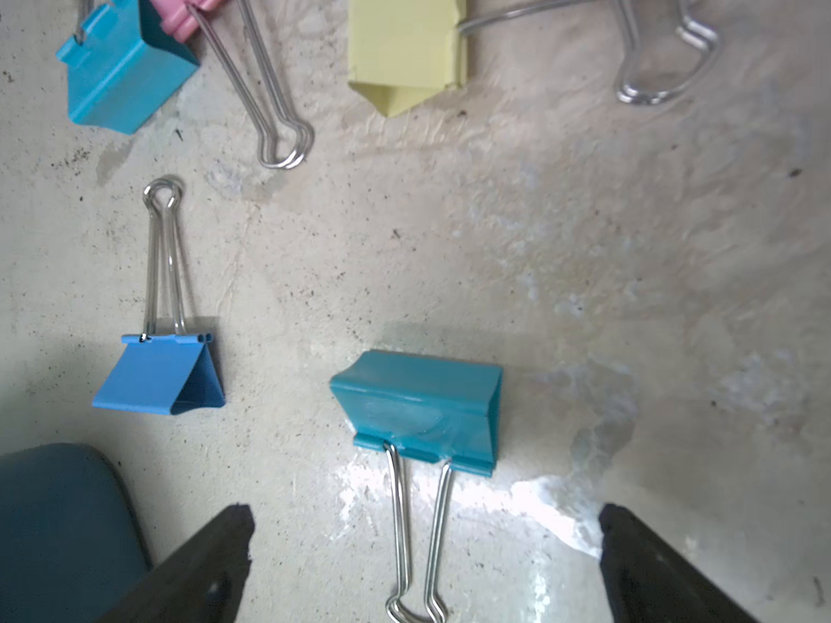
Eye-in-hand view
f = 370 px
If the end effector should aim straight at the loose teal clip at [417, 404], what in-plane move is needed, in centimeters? That's 0 cm to the left and 2 cm up.
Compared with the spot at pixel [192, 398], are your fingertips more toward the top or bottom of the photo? The fingertips are closer to the bottom edge than the spot at pixel [192, 398].
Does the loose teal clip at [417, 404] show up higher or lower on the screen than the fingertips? The loose teal clip at [417, 404] is higher in the image.
